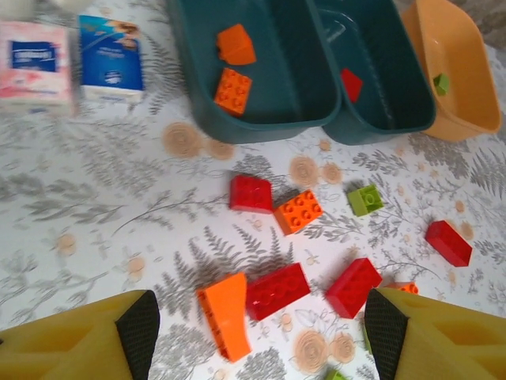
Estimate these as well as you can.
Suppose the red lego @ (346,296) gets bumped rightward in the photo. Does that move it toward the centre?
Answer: No
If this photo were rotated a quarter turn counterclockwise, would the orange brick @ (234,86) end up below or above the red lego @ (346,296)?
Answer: Below
